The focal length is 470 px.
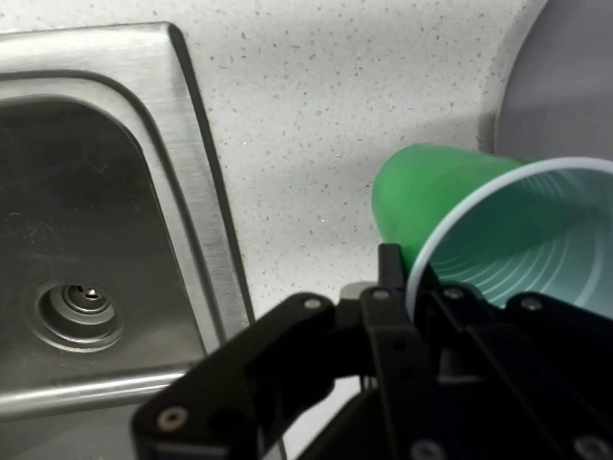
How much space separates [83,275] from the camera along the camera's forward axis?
53.4cm

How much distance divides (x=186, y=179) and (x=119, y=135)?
53 mm

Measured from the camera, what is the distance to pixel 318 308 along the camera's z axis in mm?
122

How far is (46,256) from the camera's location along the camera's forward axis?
1.690 ft

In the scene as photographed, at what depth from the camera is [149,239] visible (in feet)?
1.67

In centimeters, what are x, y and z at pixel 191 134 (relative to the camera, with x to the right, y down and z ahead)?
(-7.8, -6.4, 31.4)

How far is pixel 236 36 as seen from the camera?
0.940 feet

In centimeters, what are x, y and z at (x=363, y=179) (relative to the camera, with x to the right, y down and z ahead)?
(4.2, -3.7, 34.7)

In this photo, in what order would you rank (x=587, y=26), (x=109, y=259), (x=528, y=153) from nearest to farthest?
(x=587, y=26), (x=528, y=153), (x=109, y=259)

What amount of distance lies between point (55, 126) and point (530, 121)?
1.327 ft

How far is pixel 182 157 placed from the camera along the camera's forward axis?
0.32m

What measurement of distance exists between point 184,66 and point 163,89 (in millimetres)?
20

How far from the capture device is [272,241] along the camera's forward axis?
370mm

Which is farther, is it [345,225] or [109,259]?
[109,259]

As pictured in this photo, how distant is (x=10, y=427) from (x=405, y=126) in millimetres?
600

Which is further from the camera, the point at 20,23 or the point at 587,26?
the point at 587,26

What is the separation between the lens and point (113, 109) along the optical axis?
306 mm

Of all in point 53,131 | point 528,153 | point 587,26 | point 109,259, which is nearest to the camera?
point 587,26

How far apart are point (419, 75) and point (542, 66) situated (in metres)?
0.08

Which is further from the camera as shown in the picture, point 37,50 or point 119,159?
point 119,159

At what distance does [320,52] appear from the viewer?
11.63 inches

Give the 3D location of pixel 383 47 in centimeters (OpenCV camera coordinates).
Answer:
(4.9, -11.7, 29.7)

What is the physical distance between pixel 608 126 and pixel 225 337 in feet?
1.14
